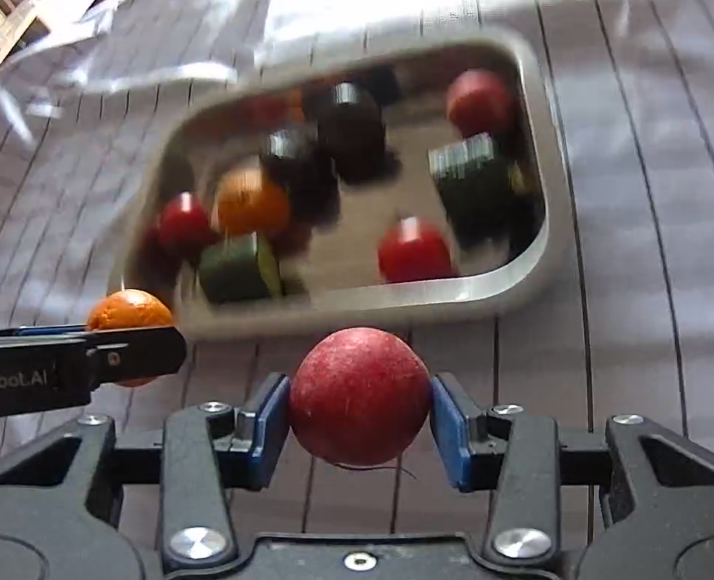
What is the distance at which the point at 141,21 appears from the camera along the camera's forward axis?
1.858 ft

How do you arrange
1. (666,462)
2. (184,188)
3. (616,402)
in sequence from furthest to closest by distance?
(184,188) → (616,402) → (666,462)

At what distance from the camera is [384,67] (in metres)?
0.316

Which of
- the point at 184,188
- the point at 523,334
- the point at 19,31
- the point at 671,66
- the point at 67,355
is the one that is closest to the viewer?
the point at 67,355

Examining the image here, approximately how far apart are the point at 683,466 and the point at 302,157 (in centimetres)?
26.7

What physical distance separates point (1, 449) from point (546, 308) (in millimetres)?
360

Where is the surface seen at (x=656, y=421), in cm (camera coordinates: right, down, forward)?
(12.2, 5.6, 19.9)

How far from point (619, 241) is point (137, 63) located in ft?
1.597

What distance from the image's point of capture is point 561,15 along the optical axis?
31.3 centimetres

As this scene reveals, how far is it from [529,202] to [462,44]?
11.3 centimetres

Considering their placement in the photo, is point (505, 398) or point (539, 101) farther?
point (539, 101)

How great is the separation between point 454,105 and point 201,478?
25.2cm

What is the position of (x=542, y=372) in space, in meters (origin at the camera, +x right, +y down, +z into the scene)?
(0.080, 0.036, 0.228)

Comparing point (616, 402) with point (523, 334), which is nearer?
point (616, 402)

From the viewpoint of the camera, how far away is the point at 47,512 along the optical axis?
0.058m

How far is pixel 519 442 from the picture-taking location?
0.082m

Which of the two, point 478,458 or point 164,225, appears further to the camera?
point 164,225

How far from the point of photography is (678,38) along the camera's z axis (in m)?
0.280

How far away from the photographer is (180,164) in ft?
1.161

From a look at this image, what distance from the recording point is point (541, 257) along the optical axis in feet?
0.715

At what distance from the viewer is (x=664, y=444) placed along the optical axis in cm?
7.5

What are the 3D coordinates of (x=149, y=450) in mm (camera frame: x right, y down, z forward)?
(-35, 27, 85)

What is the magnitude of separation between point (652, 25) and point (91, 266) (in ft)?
1.381
